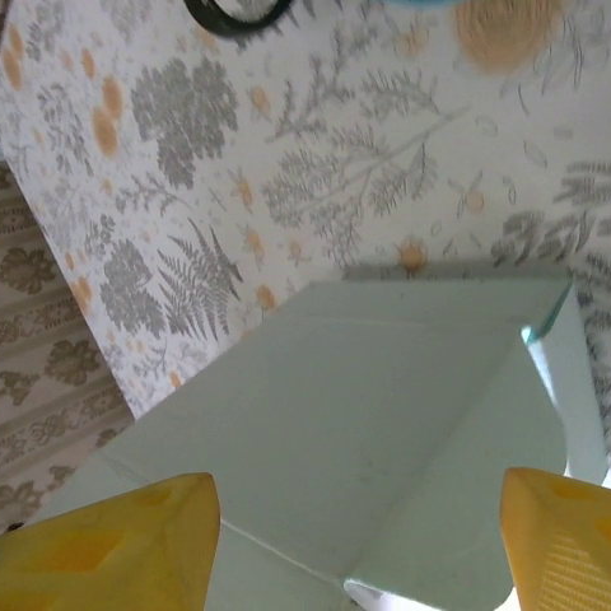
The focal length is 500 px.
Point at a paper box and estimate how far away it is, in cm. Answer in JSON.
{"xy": [359, 427], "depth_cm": 17.0}
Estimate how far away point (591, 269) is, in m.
0.207
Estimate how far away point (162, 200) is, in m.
0.410
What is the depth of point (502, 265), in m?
0.234
